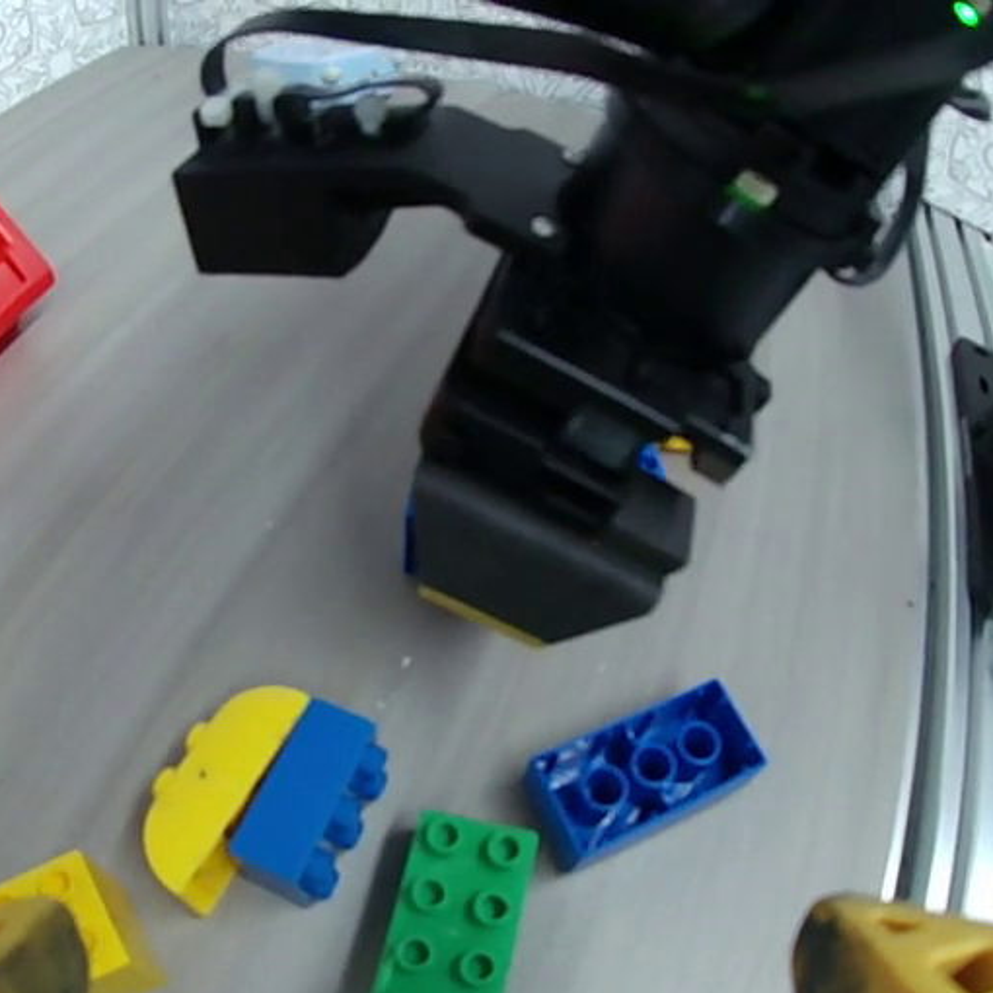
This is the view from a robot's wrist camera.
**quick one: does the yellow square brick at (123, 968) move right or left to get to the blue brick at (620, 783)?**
Right

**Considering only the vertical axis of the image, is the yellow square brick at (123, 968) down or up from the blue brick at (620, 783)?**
Down

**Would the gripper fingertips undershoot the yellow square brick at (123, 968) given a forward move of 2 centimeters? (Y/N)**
Y

